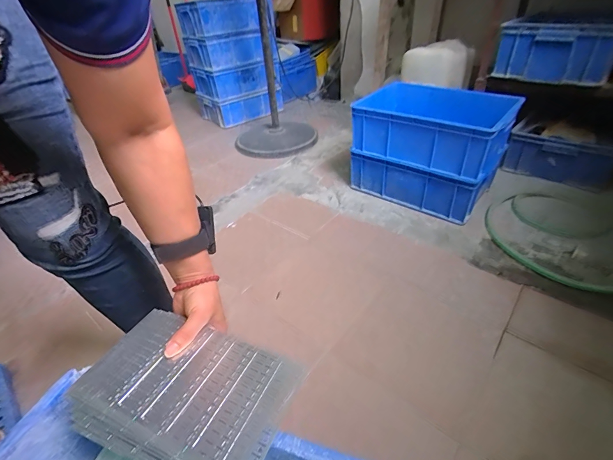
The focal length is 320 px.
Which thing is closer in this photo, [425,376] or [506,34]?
[425,376]

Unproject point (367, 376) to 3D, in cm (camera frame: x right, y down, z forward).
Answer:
(13.6, 32.8, 71.8)

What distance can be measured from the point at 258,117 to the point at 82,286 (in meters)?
1.895

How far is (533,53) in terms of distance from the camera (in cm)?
117.3

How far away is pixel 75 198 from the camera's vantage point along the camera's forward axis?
408mm

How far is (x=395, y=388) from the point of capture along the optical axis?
27.29 inches

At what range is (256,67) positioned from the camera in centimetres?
206.1

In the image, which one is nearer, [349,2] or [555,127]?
[555,127]

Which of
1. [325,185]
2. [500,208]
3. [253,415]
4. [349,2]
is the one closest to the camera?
[253,415]

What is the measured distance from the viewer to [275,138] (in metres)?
1.803

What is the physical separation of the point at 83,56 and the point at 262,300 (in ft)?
2.483

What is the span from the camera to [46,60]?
0.405 meters

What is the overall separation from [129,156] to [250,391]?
282 millimetres

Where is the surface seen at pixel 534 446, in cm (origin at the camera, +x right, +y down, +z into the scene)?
(42.1, 39.9, 59.4)

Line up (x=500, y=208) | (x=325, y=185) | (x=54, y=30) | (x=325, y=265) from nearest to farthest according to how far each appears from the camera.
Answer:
(x=54, y=30), (x=325, y=265), (x=500, y=208), (x=325, y=185)

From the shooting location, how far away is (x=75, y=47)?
23.7 centimetres

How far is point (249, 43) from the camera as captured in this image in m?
2.028

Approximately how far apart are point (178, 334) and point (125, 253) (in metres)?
0.186

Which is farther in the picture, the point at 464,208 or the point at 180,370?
the point at 464,208

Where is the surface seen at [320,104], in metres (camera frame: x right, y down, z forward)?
(0.104, -0.944, 2.424)

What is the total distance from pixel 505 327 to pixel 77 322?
1127 mm

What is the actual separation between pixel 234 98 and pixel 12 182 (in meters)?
1.885

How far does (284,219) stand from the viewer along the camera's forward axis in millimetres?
1225
